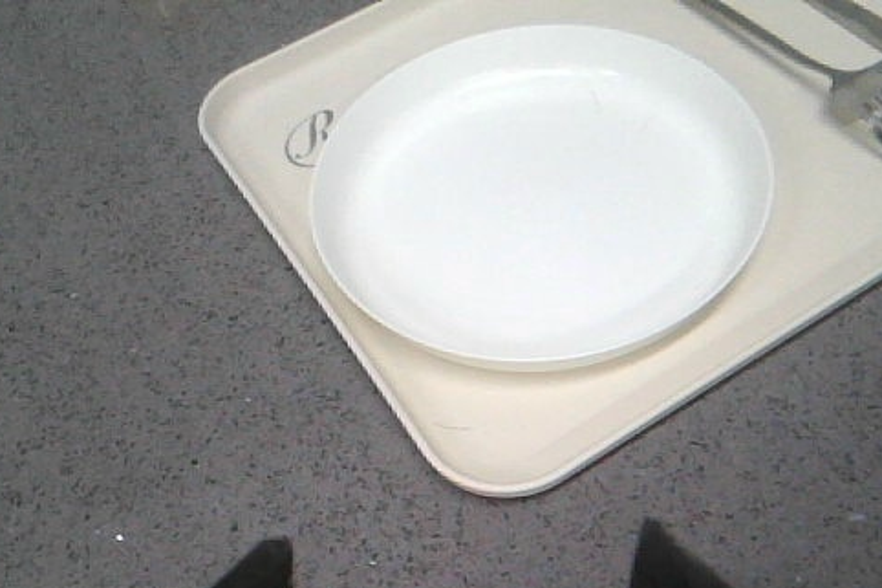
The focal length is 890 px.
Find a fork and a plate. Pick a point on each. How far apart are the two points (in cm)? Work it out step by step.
Fork: pixel (864, 96), depth ≈ 36.8 cm
Plate: pixel (538, 193), depth ≈ 37.7 cm
Difference across the image ≈ 13.7 cm
Depth difference = 37.7 − 36.8 = 0.9 cm
Total distance = √(difference across the image² + depth difference²) = √(13.7² + 0.9²) = 13.7 cm
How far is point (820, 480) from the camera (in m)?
0.30
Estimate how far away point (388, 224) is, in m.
0.38
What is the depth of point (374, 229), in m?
0.38
